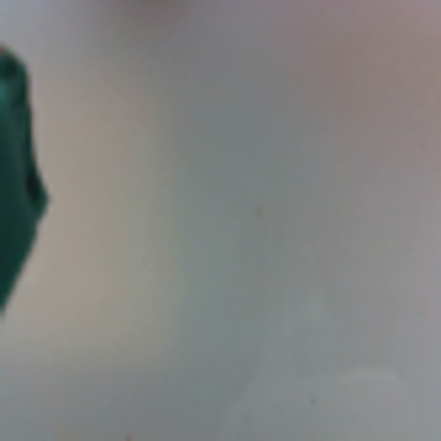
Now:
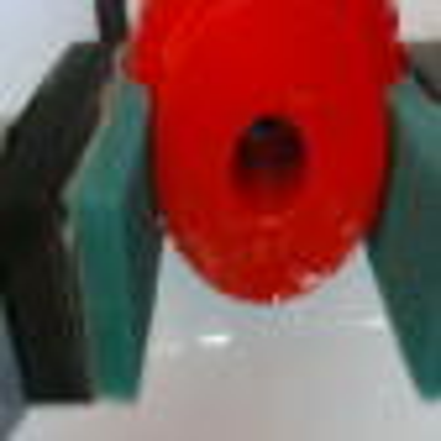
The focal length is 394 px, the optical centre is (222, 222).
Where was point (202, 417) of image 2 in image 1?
out of view
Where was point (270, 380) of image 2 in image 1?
out of view
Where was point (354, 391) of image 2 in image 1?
out of view
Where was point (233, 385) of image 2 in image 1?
out of view
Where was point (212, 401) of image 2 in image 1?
out of view
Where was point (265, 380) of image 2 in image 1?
out of view
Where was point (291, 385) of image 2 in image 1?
out of view
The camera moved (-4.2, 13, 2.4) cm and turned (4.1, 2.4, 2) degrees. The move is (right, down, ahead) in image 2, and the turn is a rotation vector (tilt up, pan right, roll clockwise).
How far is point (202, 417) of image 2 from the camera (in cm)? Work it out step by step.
Same point in image 1: out of view, so can't triangulate
Depth by eye ≈ 36.1 cm
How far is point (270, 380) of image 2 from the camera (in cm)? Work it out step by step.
Same point in image 1: out of view, so can't triangulate
Depth by eye ≈ 34.4 cm
